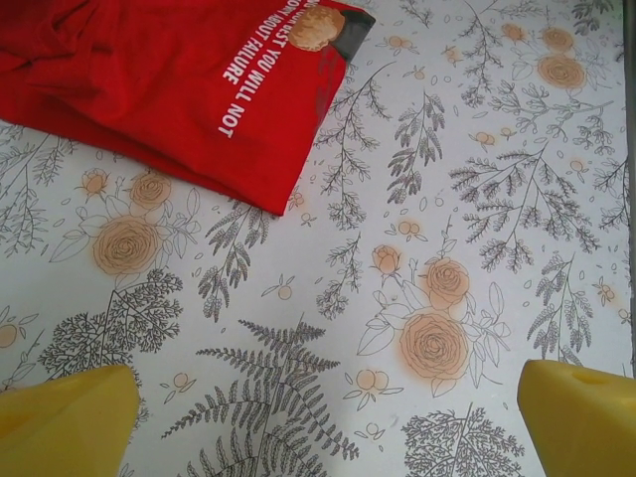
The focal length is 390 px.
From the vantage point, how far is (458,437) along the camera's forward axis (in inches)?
7.85

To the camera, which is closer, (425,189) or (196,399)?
(196,399)

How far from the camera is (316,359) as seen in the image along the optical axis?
21.4 centimetres

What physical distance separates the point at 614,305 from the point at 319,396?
0.613 feet

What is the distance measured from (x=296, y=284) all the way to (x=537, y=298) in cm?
14.6

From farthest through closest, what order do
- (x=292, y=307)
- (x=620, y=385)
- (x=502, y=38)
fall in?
(x=502, y=38)
(x=292, y=307)
(x=620, y=385)

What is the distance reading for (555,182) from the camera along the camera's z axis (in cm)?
27.1

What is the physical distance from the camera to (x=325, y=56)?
0.889 ft

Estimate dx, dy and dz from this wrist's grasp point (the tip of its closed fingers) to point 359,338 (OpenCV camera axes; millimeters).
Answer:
(20, 22, 126)

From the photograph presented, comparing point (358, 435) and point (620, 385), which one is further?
point (358, 435)

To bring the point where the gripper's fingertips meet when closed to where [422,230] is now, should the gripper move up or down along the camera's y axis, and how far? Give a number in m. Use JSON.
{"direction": "up", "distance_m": 0.040}

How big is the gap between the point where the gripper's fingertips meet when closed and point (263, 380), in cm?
12.6

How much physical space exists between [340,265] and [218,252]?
7.6 centimetres

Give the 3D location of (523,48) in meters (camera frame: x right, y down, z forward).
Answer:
(0.173, -0.164, 0.329)

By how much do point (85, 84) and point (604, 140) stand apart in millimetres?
356

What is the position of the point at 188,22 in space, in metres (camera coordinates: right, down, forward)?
(-0.088, -0.143, 0.254)

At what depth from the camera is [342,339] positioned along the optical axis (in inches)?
8.62

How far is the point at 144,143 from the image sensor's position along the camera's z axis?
24.1 centimetres

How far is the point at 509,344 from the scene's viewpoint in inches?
8.70

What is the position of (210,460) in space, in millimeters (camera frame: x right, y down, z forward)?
(-55, 110, 191)

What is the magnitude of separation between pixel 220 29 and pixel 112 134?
0.102 metres

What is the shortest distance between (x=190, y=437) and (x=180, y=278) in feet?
0.285

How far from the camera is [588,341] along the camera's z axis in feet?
0.732

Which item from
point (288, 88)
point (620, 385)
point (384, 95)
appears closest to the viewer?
point (620, 385)

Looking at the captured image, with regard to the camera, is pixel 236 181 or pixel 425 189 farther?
pixel 425 189

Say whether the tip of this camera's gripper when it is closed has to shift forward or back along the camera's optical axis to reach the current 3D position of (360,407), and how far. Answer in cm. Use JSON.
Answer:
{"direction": "forward", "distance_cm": 11.0}

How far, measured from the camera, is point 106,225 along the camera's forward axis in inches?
9.60
